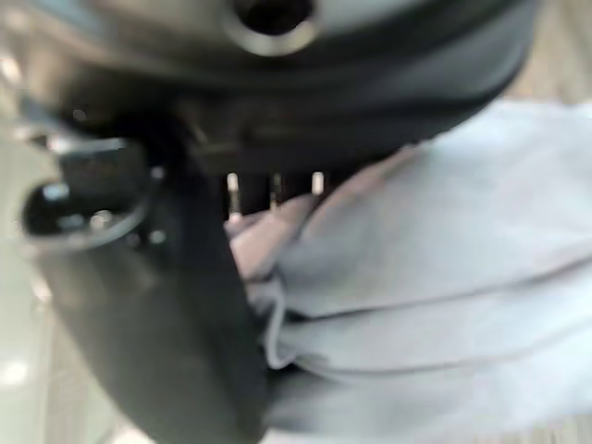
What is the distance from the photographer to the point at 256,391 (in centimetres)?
8.8

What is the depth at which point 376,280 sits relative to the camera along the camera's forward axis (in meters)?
0.096

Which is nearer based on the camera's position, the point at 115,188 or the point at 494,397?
the point at 115,188

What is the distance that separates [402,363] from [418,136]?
0.239 feet

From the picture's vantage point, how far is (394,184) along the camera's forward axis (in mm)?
103

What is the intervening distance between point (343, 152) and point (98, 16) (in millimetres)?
54

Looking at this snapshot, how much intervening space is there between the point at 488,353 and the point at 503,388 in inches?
0.92

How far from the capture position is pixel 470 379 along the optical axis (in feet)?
0.351

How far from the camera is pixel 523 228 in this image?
108mm

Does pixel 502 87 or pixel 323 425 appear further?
pixel 323 425

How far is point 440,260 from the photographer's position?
0.100m

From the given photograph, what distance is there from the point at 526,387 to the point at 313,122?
13.4 centimetres

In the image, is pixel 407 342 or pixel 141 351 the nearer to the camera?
pixel 141 351

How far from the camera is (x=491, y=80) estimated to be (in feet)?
0.214

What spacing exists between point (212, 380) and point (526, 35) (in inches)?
4.48

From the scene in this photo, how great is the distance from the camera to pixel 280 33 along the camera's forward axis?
4.8 centimetres

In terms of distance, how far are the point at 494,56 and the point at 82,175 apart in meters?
0.089

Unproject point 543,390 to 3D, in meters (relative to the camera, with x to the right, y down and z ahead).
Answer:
(0.100, 0.064, 0.111)

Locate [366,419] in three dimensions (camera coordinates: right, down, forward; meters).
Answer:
(0.026, 0.067, 0.100)

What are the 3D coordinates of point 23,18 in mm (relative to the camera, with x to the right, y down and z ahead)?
(-44, -35, 44)

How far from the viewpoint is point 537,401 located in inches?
4.36
